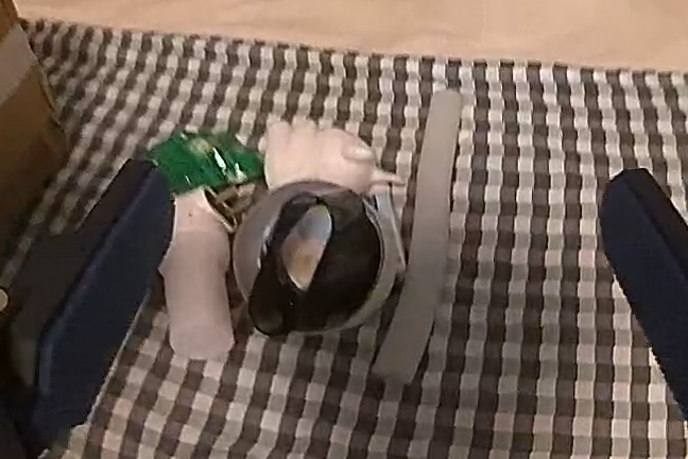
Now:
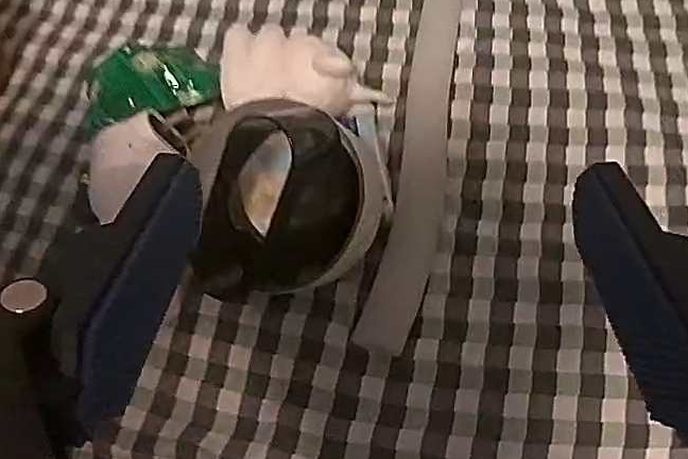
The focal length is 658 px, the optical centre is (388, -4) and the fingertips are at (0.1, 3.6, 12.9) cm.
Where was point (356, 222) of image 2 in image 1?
[377, 278]
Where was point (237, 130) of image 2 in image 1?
[288, 206]
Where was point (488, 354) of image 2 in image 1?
[482, 382]
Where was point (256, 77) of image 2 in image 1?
[295, 161]
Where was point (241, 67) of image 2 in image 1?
[282, 153]
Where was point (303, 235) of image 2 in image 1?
[334, 288]
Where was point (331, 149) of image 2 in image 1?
[359, 219]
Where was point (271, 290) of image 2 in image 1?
[306, 332]
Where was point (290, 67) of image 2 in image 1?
[322, 154]
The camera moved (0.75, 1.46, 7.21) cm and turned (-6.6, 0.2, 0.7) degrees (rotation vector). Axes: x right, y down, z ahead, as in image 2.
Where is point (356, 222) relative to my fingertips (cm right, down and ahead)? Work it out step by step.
Match in image 1: (377, 278)
Lens distortion: too large to triangulate
Estimated depth ≈ 24.6 cm
Right of the camera ≈ -1.2 cm
Down from the camera ≈ 8.8 cm
From the fingertips = (right, down, depth) − fingertips = (-1.2, 8.8, 24.6) − (0.1, 3.6, 12.9) = (-1.3, 5.2, 11.7) cm
Would closing now pinch that exact spot? no
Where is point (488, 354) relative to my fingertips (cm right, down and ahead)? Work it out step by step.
Match in image 1: (482, 382)
Lens distortion: too large to triangulate
Estimated depth ≈ 23.2 cm
Right of the camera ≈ 4.0 cm
Down from the camera ≈ 14.2 cm
From the fingertips = (right, down, depth) − fingertips = (4.0, 14.2, 23.2) − (0.1, 3.6, 12.9) = (3.9, 10.6, 10.3) cm
Would closing now pinch that exact spot? no
